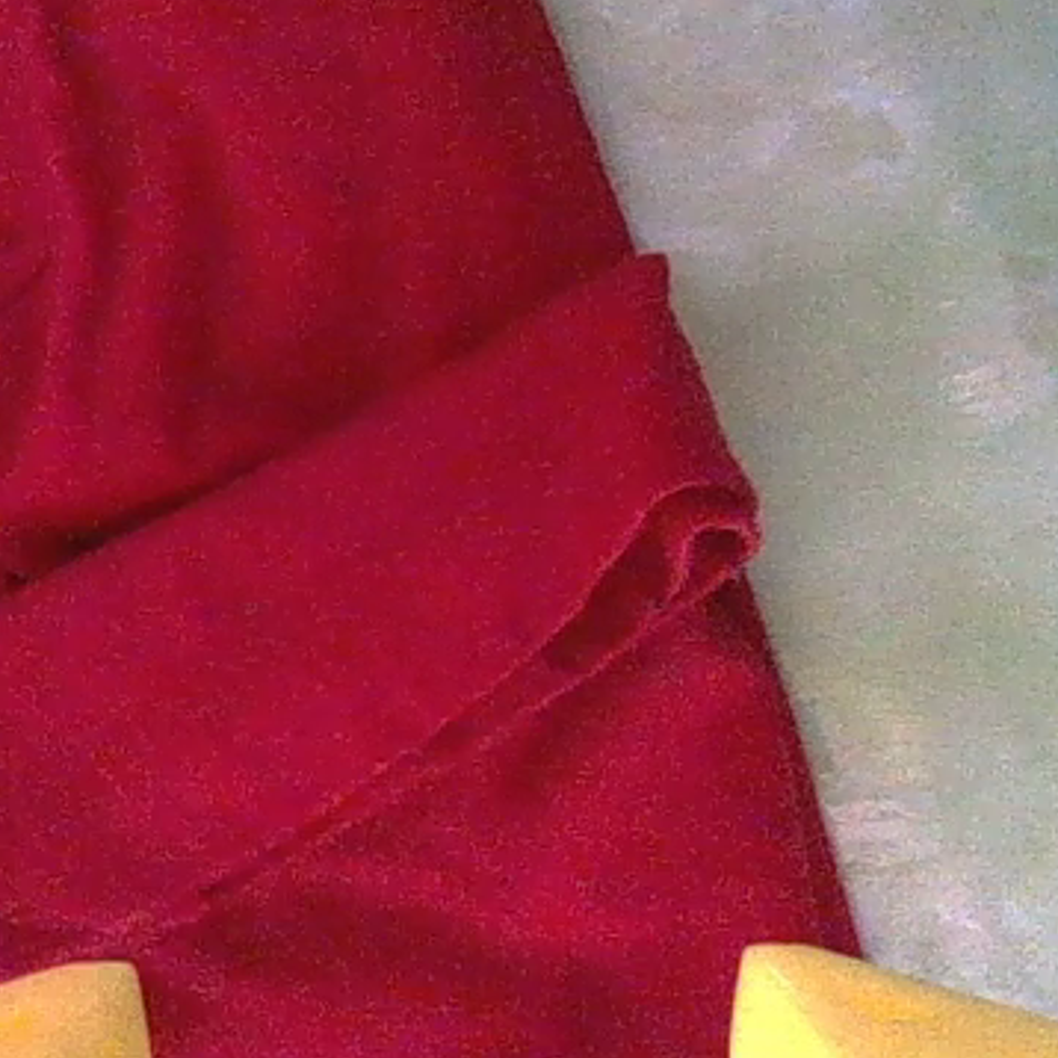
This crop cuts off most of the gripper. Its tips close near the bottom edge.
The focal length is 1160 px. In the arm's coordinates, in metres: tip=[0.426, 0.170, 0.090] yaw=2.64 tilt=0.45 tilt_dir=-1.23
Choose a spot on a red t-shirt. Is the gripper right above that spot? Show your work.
Red t-shirt: pixel (104, 483)
Going straight down, the gripper lands at: (596, 769)
Gap right in the image ≈ -0.065 m
Gap up in the image ≈ 0.038 m
Image right, in the arm's axes = (cos(yaw), sin(yaw)) = (cos(2.64), sin(2.64)) = (-0.877, 0.481)
Image up, in the arm's axes = (-sin(yaw), cos(yaw)) = (-0.481, -0.877)
Move = gap right × image right + gap up × image up = -0.065 × (-0.877, 0.481) + 0.038 × (-0.481, -0.877) = (0.039, -0.065) m
Target = tip + move = (0.426, 0.170) + (0.039, -0.065) = (0.465, 0.105) m
Length of the move = √(0.039² + (-0.065)²) = 0.076 m
Lined up (within 0.02 m)? 0.076 ≥ 0.02, so no
